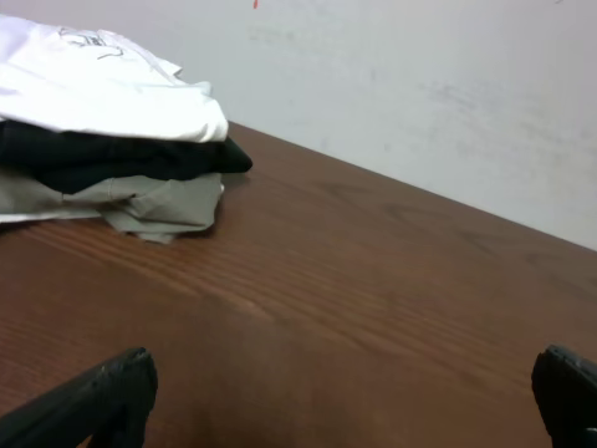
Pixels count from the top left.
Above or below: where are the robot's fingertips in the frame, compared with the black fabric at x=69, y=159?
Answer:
The robot's fingertips appear below the black fabric at x=69, y=159 in the frame.
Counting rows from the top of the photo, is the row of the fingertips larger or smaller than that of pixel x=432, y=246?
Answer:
The row number is larger for the fingertips.
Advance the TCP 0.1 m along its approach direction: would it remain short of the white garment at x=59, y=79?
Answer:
Yes
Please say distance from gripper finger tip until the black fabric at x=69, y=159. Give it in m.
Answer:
The fingertips are 0.278 m from the black fabric at x=69, y=159.
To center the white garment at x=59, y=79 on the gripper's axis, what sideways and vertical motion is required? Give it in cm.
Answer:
Aligning the claw with the white garment at x=59, y=79 in the gripper frame takes 21.1 cm left and 4.0 cm up.
